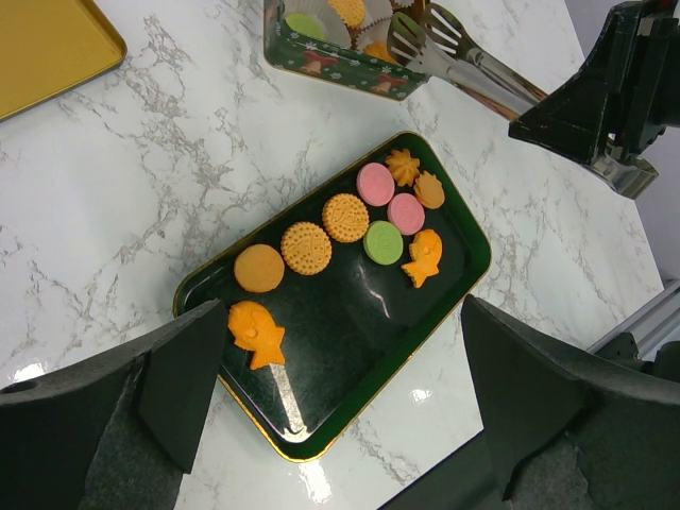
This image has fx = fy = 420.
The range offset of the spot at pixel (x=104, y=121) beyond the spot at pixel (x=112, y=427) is 24.7 cm.
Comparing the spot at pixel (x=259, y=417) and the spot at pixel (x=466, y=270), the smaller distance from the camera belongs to the spot at pixel (x=259, y=417).
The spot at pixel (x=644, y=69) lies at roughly 25.1 cm from the camera.
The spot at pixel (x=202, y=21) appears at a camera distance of 37.7 cm.
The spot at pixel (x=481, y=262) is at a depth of 47.5 cm.
